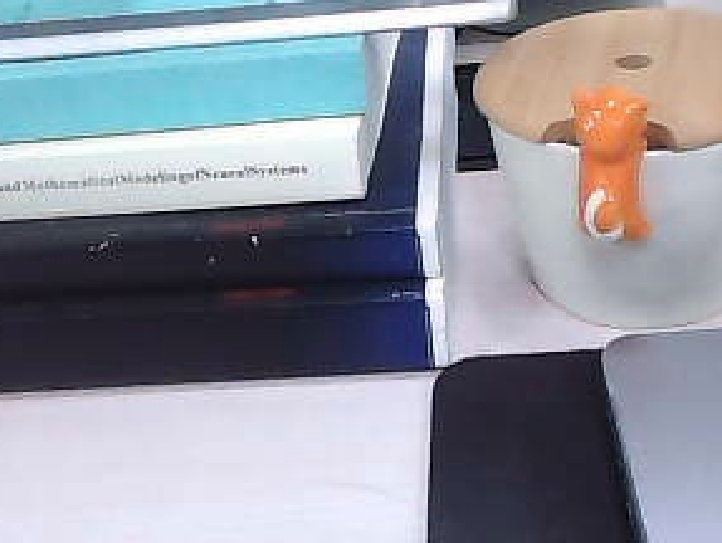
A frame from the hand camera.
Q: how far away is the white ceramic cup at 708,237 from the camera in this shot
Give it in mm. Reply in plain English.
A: Maybe 352 mm.
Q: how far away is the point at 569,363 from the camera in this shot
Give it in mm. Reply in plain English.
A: Depth: 366 mm.
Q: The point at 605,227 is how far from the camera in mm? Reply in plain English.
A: The point at 605,227 sits about 334 mm away.
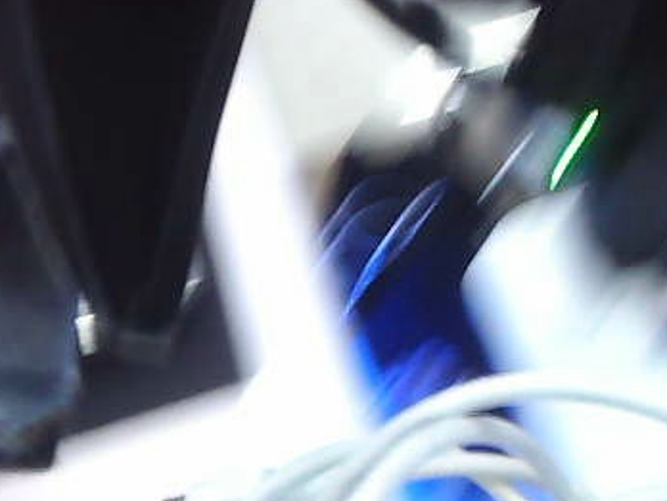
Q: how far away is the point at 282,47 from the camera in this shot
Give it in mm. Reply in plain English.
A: Maybe 655 mm.
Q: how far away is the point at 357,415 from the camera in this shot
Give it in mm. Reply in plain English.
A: Depth: 440 mm.
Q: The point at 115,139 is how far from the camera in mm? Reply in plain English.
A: The point at 115,139 sits about 121 mm away.
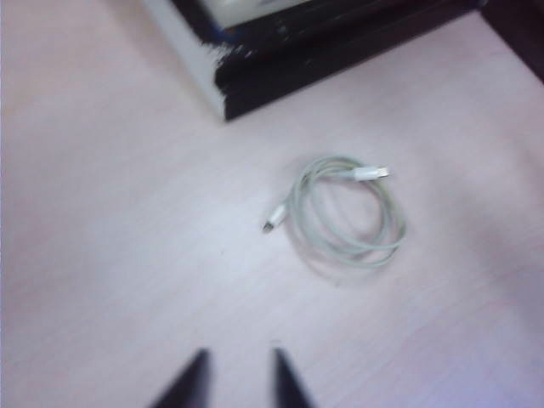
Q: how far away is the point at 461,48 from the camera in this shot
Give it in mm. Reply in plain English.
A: Maybe 357 mm.
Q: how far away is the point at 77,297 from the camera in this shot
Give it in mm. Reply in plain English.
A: Depth: 226 mm.
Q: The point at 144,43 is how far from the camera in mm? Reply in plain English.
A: The point at 144,43 sits about 296 mm away.
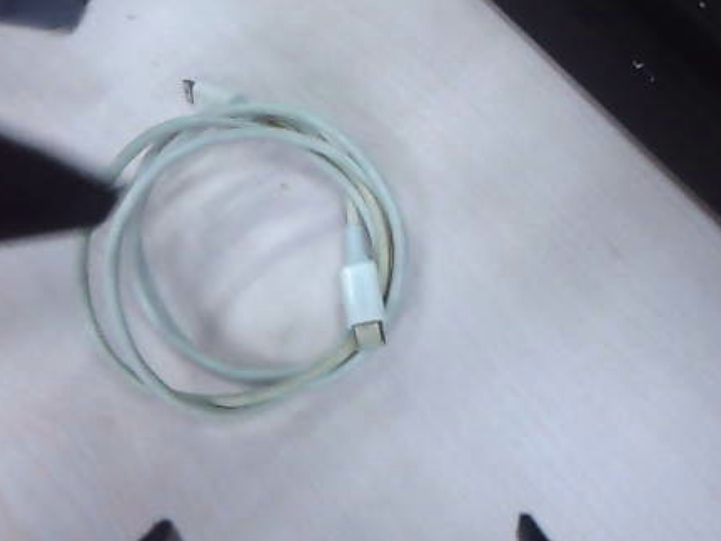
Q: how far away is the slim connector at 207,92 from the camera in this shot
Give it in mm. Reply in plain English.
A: Maybe 232 mm.
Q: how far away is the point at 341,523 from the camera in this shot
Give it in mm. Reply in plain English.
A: Depth: 205 mm.
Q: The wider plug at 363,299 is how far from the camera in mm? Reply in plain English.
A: The wider plug at 363,299 sits about 212 mm away.
